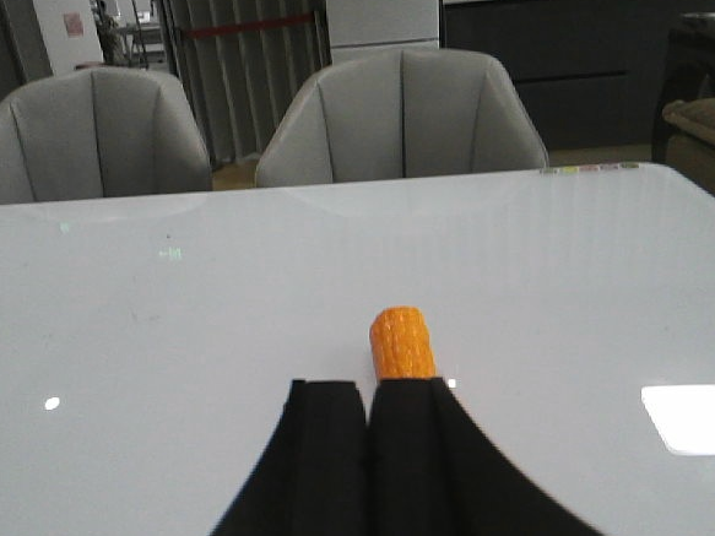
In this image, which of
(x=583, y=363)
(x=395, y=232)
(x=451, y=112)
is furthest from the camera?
(x=451, y=112)

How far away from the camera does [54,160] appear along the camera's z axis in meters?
1.17

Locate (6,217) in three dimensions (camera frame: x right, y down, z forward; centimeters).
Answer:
(-52.7, -7.6, 91.7)

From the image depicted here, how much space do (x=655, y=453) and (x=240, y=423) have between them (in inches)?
10.40

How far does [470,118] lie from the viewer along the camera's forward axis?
1.00 metres

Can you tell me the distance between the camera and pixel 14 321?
23.54 inches

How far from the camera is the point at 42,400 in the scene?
1.535ft

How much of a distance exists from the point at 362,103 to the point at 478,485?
998 mm

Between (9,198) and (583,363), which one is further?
(9,198)

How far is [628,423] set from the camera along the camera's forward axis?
15.28 inches

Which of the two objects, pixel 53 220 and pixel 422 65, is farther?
pixel 422 65

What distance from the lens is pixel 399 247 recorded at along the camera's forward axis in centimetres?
68.3

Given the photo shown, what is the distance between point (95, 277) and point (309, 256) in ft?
0.79

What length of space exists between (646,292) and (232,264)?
423 millimetres

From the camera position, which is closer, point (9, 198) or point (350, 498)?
point (350, 498)

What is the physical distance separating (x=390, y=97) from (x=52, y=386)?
2.411 ft

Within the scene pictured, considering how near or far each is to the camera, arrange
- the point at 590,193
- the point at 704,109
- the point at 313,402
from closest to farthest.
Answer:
the point at 313,402
the point at 590,193
the point at 704,109

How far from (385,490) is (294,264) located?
581 millimetres

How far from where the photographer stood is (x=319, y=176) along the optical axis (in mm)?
1024

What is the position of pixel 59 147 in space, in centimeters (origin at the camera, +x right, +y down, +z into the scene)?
(-57.5, -23.2, 117.4)

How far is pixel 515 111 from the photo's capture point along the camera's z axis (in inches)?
38.39

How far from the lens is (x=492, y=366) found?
1.498 feet

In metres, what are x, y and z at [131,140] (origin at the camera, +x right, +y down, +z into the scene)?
(-0.432, -0.244, 1.160)
